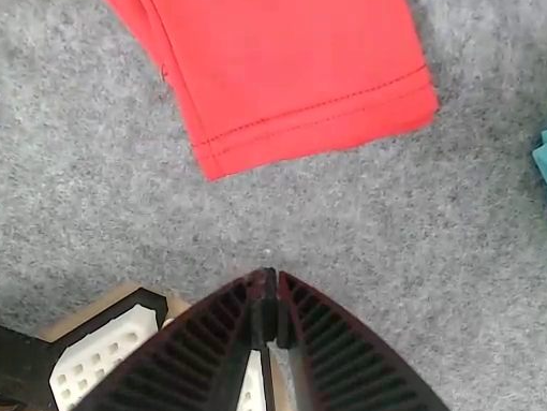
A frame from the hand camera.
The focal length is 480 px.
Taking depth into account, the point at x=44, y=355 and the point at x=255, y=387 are 107 millimeters apart.
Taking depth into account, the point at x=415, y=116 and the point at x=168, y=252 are 126 millimeters apart.
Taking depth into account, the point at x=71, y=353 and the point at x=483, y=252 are 202 millimeters apart.
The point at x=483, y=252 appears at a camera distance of 222 millimeters.
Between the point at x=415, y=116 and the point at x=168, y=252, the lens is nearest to the point at x=415, y=116.
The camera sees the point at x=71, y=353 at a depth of 240 millimeters.
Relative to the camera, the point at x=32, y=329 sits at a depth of 249 millimeters.
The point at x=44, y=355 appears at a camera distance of 252 millimeters.
